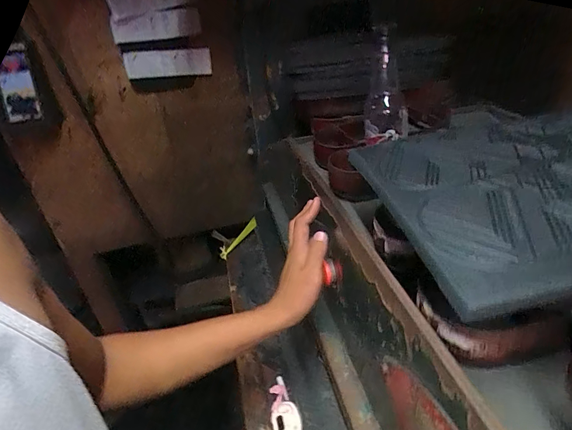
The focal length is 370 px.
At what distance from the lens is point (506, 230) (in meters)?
0.245

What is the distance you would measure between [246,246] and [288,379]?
15.54 inches

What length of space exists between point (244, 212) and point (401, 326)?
85.3cm

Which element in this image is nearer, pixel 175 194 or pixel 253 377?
pixel 253 377

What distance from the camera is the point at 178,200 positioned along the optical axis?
4.092 ft

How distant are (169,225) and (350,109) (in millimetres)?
872

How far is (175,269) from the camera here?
127.3 centimetres

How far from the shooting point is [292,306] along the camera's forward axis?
461 millimetres

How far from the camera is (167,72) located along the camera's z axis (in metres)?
0.927

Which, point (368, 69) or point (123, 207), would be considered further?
point (123, 207)

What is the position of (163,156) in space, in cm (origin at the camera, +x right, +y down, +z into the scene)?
(-36.5, -17.5, 109.4)

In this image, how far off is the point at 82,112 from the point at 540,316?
3.307 feet

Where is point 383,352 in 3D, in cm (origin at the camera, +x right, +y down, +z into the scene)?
(9.5, 13.3, 35.5)

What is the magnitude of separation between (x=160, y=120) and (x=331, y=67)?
578 mm

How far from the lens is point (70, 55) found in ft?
2.777

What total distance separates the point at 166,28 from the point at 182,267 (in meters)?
0.749

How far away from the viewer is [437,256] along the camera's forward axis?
0.238m

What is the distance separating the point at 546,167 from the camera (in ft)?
0.971

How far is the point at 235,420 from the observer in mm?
545

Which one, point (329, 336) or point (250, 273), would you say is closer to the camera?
point (329, 336)

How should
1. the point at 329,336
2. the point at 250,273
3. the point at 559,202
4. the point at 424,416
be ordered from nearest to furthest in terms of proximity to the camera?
the point at 559,202, the point at 424,416, the point at 329,336, the point at 250,273

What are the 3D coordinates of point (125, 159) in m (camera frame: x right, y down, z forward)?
(-0.436, -0.150, 0.995)

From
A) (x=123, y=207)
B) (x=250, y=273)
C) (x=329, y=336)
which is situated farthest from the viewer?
(x=123, y=207)
